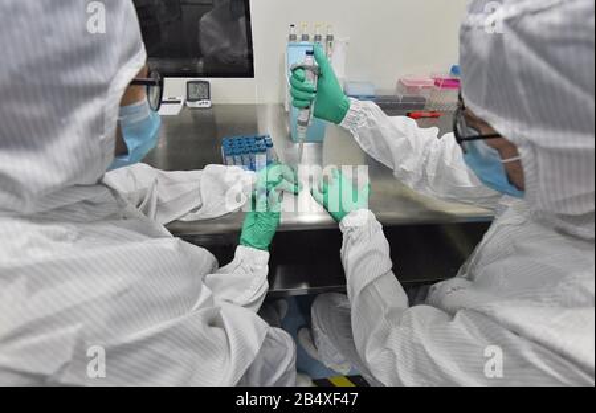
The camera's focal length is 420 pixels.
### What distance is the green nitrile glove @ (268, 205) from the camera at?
92.8 cm

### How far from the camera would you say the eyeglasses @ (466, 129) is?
70.0 cm

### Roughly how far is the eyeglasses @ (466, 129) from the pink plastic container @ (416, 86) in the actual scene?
67.6 cm

